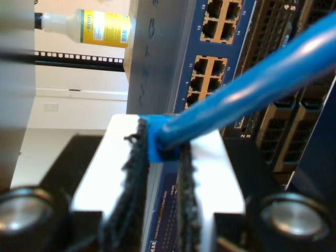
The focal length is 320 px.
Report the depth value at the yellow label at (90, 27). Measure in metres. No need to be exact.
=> approx. 0.7 m
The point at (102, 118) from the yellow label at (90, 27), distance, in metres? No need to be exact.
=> approx. 2.8 m
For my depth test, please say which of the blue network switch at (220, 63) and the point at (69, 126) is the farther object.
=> the point at (69, 126)
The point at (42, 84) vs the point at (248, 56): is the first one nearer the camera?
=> nope
